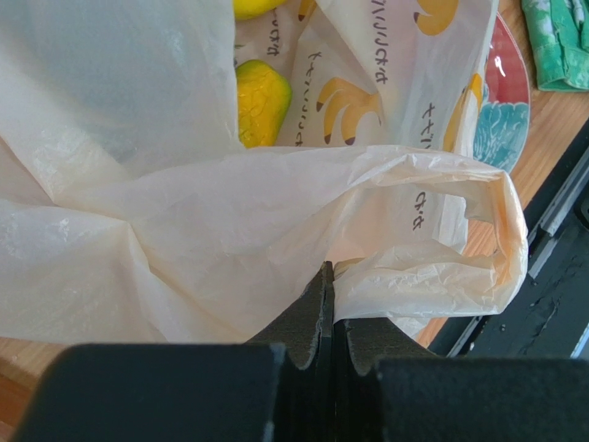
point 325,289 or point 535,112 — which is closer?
point 325,289

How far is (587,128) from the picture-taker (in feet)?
1.468

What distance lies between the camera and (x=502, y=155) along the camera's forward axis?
0.373m

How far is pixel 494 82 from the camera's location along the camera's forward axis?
15.09 inches

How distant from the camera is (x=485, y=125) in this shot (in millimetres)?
379

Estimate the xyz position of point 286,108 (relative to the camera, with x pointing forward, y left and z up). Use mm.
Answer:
(281, 5, 79)

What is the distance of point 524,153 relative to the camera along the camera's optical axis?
41.3cm

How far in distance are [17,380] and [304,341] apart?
26.6cm

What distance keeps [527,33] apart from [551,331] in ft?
1.089

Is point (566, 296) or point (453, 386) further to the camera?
point (566, 296)

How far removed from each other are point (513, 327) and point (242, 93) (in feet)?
1.141

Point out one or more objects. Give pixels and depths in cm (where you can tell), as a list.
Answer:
- loop handle (491, 239)
- yellow-green mango (261, 88): 26.8 cm

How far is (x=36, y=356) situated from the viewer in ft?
0.887

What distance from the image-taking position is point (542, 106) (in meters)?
0.425

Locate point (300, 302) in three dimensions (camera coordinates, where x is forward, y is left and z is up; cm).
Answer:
(10.7, -0.2, -2.2)

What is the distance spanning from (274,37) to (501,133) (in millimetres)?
238

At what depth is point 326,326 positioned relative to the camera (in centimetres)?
9.1

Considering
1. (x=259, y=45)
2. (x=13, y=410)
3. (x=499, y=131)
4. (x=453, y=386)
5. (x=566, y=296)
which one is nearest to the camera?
(x=453, y=386)
